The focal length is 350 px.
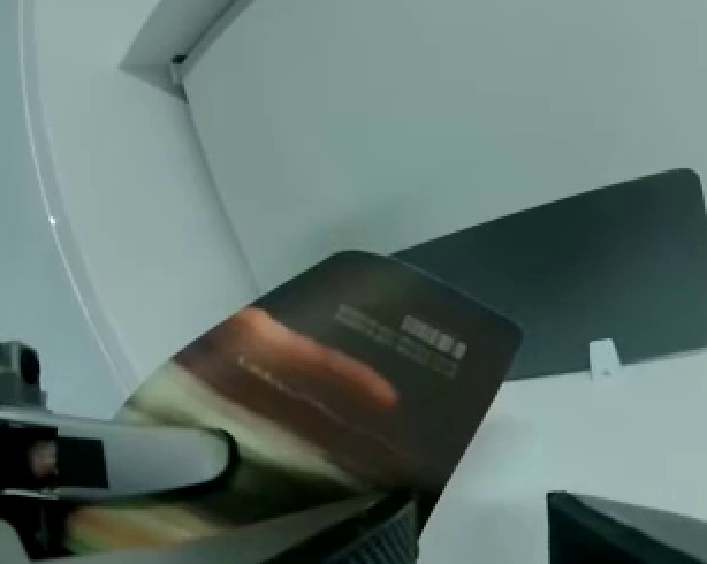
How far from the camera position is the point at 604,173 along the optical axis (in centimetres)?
44.9

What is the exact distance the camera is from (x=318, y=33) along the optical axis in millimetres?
683

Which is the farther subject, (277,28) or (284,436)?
(277,28)

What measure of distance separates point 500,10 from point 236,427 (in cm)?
66.8

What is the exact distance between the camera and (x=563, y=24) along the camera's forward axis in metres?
0.42

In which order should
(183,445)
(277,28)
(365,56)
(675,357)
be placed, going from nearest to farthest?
(183,445) < (675,357) < (365,56) < (277,28)

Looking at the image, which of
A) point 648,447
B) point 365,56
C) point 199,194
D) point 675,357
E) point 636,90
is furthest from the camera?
point 199,194

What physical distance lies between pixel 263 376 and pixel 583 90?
588mm

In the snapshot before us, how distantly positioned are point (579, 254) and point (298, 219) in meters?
0.66

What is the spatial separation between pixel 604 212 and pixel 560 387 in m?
0.25

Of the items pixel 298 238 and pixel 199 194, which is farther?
pixel 199 194

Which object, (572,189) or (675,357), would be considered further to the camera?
(572,189)

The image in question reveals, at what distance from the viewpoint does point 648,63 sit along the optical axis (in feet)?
1.18

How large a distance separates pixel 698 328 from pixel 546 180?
342 mm

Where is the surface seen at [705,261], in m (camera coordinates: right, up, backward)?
(0.388, 0.037, -0.257)

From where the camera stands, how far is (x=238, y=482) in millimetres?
142

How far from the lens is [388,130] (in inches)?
25.88

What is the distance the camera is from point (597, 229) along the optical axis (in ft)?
1.08

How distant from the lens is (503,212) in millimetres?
574

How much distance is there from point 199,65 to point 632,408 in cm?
123.6

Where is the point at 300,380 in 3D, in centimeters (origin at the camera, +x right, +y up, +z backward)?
(-2.7, -4.7, -17.0)

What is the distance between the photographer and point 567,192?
0.49 m

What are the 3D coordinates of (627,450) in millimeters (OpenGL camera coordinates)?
(267, -173, -248)
